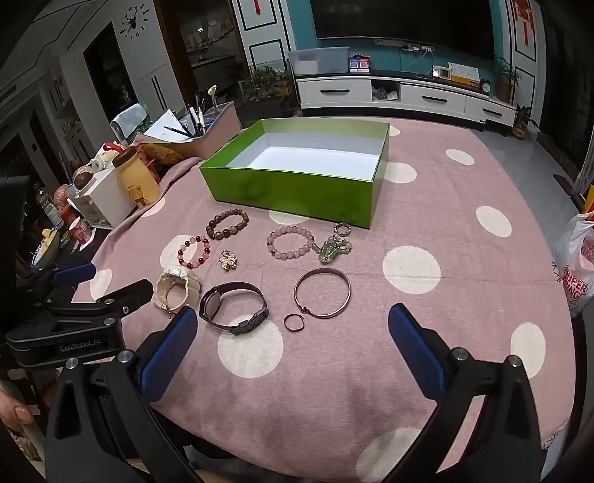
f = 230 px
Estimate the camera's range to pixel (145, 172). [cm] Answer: 40.9
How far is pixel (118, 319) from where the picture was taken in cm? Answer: 9.4
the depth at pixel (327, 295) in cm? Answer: 23.8
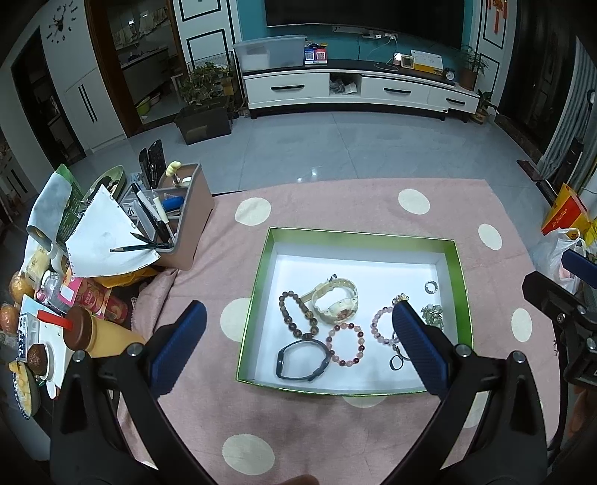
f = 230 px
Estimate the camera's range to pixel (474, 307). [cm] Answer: 28.5
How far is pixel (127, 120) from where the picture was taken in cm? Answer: 166.8
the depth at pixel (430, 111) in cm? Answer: 153.1
